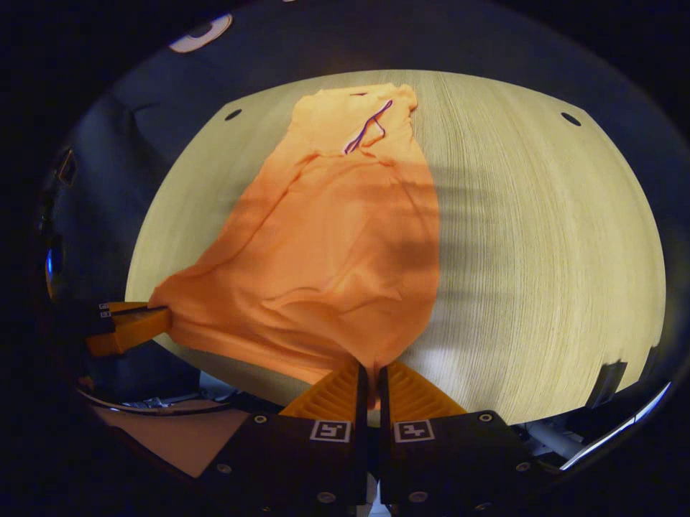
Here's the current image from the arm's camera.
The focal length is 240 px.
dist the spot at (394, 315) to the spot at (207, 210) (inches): 13
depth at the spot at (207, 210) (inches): 13
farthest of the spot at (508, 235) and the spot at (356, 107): spot at (356, 107)
